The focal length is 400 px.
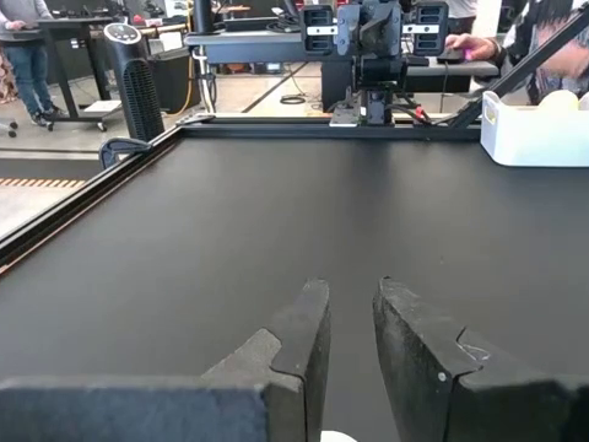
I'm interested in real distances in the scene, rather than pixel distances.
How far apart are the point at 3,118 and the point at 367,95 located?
4.593 meters

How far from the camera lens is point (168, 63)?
11.528 feet

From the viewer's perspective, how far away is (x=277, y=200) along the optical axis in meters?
0.499

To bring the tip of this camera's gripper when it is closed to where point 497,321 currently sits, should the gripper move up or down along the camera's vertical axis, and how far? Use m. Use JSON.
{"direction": "down", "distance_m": 0.057}

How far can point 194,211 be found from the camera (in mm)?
488

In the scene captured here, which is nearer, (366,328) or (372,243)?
(366,328)

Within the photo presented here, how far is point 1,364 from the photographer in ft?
0.960

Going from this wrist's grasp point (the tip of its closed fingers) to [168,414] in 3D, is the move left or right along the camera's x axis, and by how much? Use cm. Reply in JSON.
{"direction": "left", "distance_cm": 2.7}

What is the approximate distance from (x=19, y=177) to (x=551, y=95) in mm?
3319

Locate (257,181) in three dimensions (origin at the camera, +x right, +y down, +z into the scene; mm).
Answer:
(-51, -55, 557)

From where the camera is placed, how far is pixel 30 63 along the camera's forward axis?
12.230 feet

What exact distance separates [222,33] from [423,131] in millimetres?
666

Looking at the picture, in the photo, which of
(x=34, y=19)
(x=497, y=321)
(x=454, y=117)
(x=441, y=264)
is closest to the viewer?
(x=497, y=321)

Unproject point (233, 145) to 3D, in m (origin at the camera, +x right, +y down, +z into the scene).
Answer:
(-0.104, -0.131, 0.698)

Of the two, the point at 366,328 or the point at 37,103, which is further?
the point at 37,103

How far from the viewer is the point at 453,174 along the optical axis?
54.2cm

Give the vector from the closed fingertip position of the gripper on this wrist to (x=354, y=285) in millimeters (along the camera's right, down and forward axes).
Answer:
(36, 36, 236)

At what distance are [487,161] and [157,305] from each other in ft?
1.620

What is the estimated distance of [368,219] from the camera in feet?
1.459

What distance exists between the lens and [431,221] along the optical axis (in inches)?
17.07

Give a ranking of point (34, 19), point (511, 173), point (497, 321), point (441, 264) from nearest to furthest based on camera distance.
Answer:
point (497, 321) < point (441, 264) < point (511, 173) < point (34, 19)

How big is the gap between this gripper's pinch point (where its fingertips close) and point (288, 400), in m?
0.063

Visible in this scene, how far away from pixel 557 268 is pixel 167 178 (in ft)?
1.623

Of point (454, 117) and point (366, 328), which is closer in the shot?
point (366, 328)

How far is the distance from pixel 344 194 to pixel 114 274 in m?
0.277

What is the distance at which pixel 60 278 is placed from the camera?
1.254 feet

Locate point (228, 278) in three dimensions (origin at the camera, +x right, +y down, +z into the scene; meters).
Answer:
(-0.059, 0.052, 0.365)
